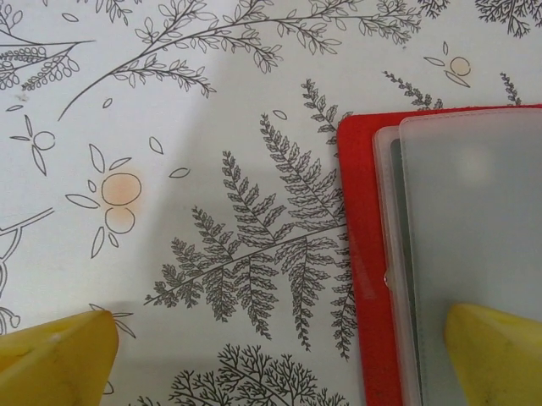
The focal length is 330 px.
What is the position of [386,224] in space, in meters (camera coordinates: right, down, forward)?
(0.036, 0.007, 0.105)

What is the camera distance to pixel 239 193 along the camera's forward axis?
109mm

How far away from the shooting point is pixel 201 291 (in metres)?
0.105

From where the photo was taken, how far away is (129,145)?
0.357ft

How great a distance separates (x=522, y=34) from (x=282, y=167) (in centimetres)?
10.3

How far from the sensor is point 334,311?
106mm

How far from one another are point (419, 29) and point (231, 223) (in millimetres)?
98

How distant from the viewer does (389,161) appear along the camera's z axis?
0.105 meters

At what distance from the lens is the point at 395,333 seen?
0.103 m

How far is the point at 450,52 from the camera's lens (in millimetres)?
119

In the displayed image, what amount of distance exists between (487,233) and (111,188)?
121 mm

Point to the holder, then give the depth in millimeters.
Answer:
(360,255), 106 millimeters

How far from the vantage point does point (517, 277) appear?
102mm

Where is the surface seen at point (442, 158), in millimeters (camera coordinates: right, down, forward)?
(53, -14, 104)

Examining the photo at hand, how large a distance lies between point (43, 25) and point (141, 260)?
0.287ft
